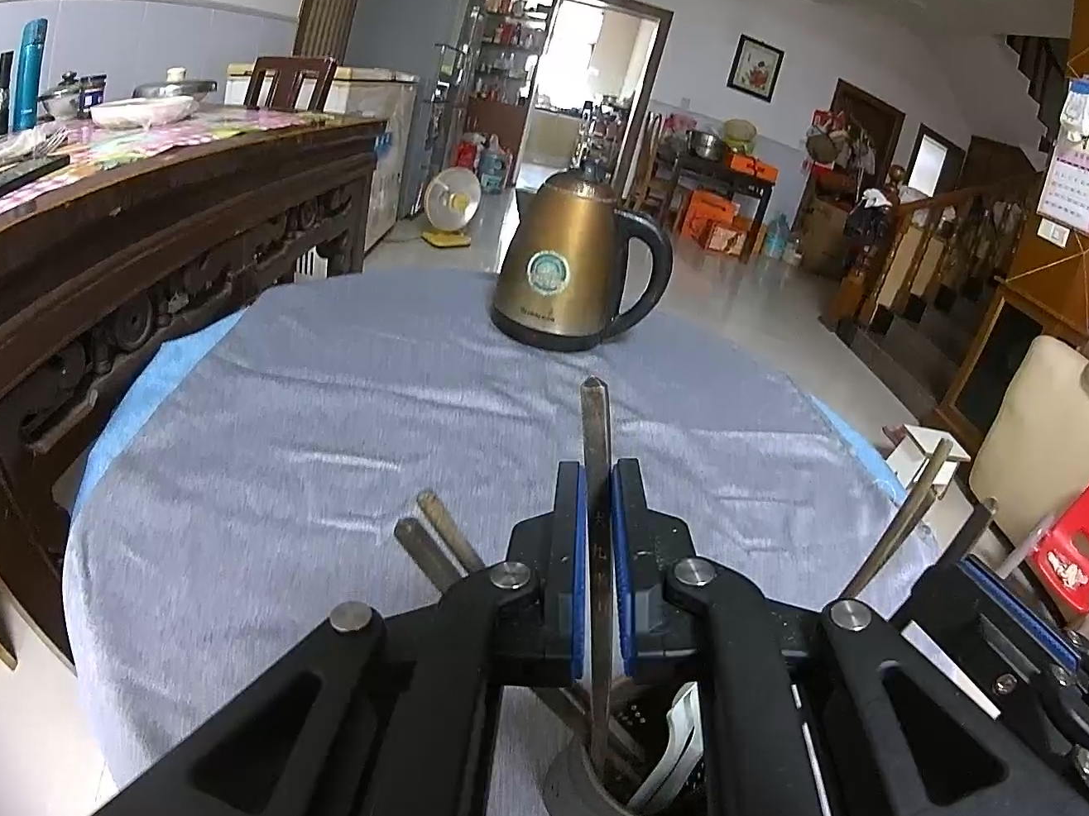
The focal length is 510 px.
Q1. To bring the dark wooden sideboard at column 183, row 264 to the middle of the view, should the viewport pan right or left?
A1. left

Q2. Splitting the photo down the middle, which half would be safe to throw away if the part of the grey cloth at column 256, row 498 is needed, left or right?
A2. right

